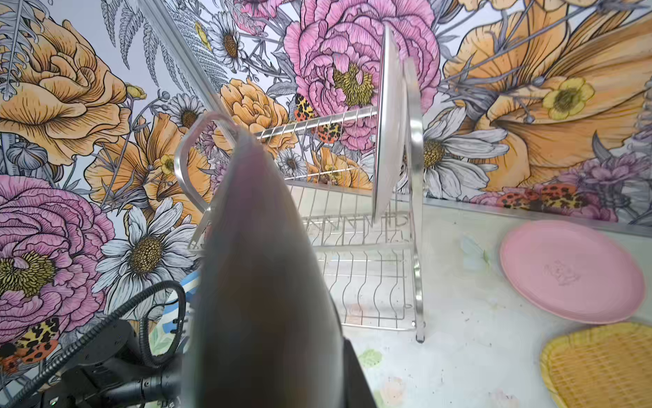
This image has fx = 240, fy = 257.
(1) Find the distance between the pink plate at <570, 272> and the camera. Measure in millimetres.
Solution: The depth is 449 millimetres.
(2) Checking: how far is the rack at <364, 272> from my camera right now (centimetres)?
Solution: Approximately 57 centimetres.
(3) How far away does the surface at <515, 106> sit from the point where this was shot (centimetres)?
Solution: It's 44 centimetres away.
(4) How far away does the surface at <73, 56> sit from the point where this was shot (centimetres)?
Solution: It's roughly 51 centimetres from the lens.
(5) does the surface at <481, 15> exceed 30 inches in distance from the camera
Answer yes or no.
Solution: No.
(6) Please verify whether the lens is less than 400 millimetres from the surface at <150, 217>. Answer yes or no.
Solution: No.
